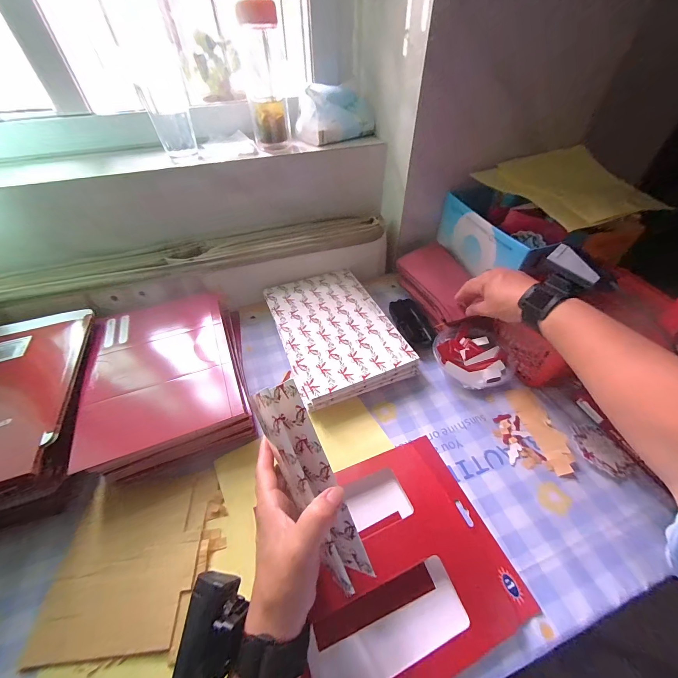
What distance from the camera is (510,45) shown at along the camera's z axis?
0.433 meters

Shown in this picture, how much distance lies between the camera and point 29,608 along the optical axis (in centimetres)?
29.7

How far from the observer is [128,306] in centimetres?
52.7

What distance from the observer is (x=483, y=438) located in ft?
1.335

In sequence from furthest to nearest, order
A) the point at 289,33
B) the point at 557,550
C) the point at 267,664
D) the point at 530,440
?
the point at 289,33, the point at 530,440, the point at 557,550, the point at 267,664

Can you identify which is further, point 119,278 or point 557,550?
point 119,278

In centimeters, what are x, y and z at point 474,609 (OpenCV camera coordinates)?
(12.7, 25.3, 28.0)

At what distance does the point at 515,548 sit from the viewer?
32.6cm

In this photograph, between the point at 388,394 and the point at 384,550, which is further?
the point at 388,394

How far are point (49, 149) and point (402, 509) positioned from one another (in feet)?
2.712

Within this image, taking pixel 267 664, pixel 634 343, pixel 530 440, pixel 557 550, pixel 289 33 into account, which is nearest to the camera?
pixel 267 664

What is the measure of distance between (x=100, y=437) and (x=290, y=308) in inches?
23.76

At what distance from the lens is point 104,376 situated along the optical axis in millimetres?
757

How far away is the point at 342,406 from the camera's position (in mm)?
446

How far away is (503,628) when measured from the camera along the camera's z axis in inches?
10.83

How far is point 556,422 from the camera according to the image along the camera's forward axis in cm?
41.4

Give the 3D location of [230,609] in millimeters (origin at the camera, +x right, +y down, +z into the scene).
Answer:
(-83, 206, 227)

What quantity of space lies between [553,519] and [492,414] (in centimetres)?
13.6

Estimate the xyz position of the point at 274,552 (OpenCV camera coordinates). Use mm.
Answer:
(-49, 163, 229)

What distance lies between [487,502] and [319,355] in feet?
0.942

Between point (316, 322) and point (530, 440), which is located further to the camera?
point (316, 322)

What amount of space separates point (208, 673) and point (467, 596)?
22.7 cm

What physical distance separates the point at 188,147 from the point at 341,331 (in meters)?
0.409
